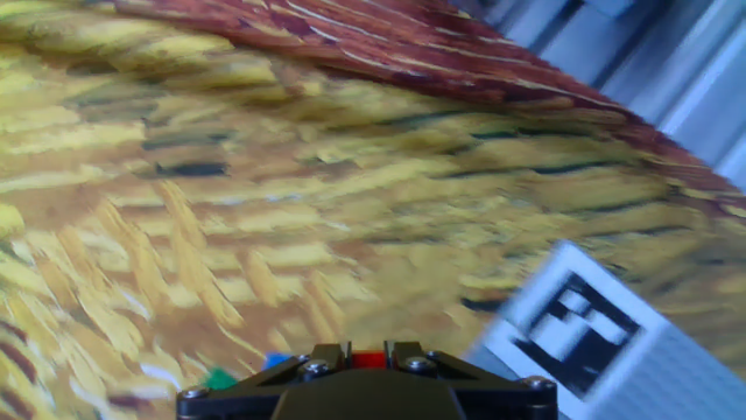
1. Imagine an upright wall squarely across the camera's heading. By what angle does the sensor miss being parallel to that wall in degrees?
roughly 86°
